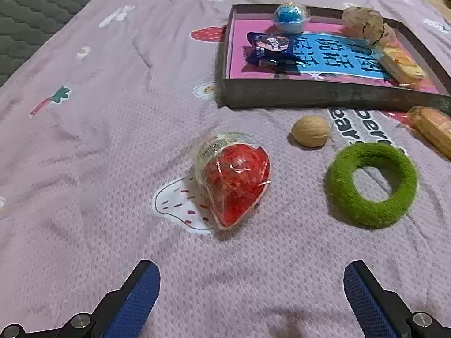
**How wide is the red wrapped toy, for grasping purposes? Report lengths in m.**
0.050 meters.

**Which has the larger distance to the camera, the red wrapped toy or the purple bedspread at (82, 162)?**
The purple bedspread.

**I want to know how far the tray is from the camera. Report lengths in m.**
0.271 meters.

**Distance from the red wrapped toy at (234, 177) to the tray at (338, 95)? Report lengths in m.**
0.170 meters.

